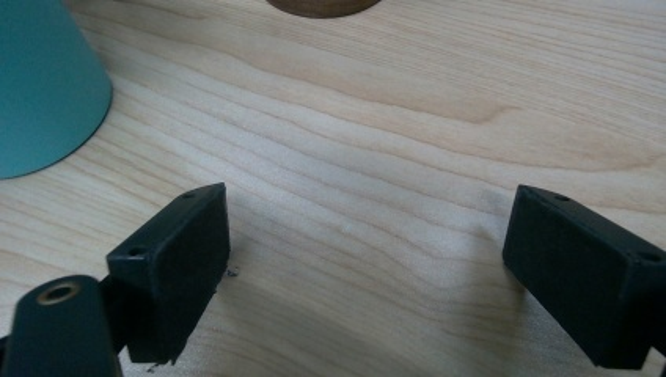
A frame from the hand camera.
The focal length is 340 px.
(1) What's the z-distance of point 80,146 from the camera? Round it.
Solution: 0.12 metres.
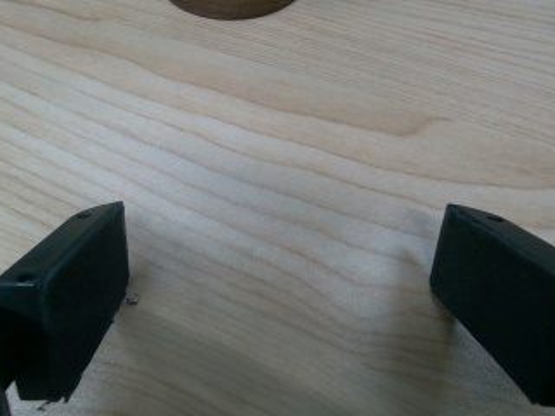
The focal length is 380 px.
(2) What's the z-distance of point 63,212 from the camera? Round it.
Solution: 0.11 metres.
